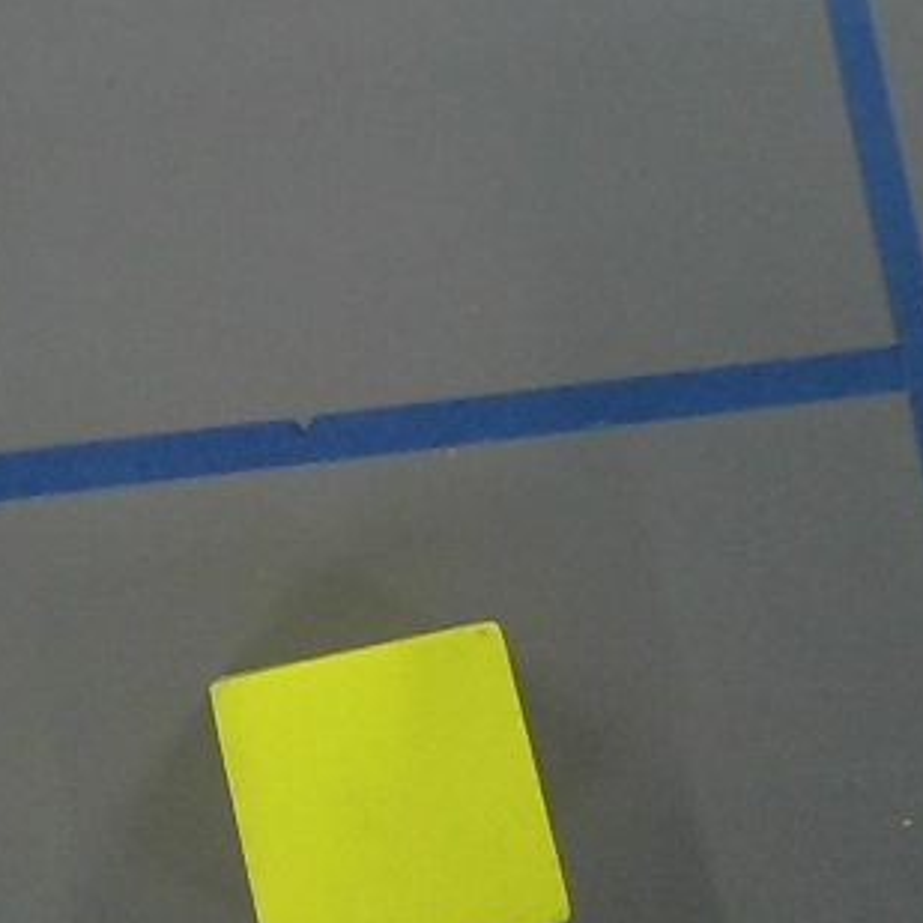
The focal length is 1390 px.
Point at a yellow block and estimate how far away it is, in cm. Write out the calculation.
Position in the image: (380, 766)
Edges: (239, 837), (537, 773)
Size in the image = sqrt((537 - 239)^2 + (837 - 773)^2) = 305 px
Physical size: about 4.4 cm
Distance from the camera = focal length * physical size / size in the image = 1390 * 4.4 / 305 = 20.1 cm
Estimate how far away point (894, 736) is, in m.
0.246
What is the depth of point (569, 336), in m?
0.251
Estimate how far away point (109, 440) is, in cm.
24.5
